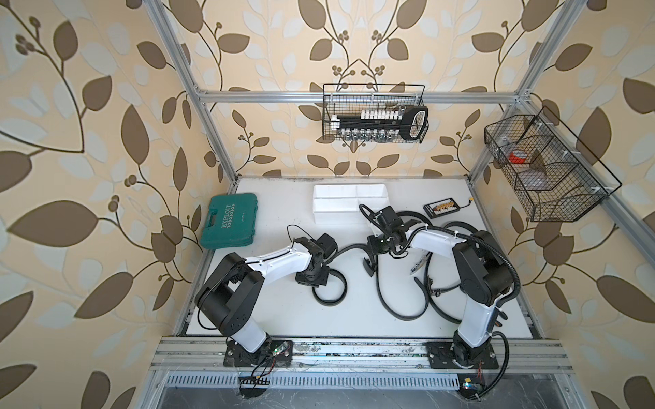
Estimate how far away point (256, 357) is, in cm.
65.4
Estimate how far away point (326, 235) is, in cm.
75.4
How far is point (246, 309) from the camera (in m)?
0.464
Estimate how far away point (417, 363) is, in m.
0.745
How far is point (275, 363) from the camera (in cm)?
73.2
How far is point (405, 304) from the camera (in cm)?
84.9
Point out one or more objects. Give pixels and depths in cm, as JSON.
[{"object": "aluminium base rail", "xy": [311, 356], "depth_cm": 76.5}]
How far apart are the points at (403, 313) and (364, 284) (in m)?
0.154
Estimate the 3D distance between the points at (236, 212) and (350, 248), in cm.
49.0
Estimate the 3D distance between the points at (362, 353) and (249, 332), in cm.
37.7
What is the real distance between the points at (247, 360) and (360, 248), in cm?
51.3
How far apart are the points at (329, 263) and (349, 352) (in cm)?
28.7
